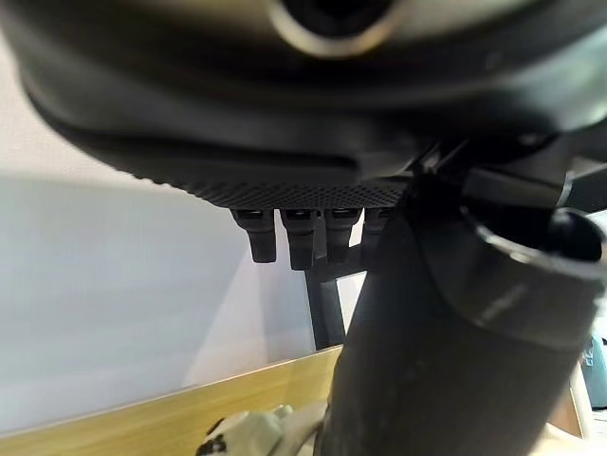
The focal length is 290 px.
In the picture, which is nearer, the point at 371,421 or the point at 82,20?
the point at 82,20

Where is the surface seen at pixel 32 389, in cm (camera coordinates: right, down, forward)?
(-17.4, 9.1, 17.4)

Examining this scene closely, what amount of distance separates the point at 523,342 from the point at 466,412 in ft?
0.064

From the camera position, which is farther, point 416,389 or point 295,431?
point 295,431

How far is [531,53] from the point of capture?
41 mm

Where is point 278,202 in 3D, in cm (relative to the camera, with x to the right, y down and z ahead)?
(-1.2, -1.2, 9.2)

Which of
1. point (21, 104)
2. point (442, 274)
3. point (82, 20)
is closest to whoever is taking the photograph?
point (82, 20)

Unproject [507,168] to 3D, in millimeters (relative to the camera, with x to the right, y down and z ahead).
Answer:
(37, -14, 55)

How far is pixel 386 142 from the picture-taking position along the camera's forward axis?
2.22 inches

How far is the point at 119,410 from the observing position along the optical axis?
0.168m

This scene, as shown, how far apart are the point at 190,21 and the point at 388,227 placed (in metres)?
0.053

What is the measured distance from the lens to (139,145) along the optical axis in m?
0.058

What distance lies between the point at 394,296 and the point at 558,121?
4.4 cm

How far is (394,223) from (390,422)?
0.047m

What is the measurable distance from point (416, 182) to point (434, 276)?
0.021 meters

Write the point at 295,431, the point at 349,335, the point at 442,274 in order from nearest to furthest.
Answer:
the point at 442,274, the point at 349,335, the point at 295,431

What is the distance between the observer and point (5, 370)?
0.547 ft

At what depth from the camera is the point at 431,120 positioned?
5.1 cm

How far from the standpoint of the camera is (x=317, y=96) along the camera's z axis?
0.158 feet

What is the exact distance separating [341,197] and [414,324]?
0.137ft

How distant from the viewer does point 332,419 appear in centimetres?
8.3

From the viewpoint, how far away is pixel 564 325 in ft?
0.178

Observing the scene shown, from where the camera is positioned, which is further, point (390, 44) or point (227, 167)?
point (227, 167)
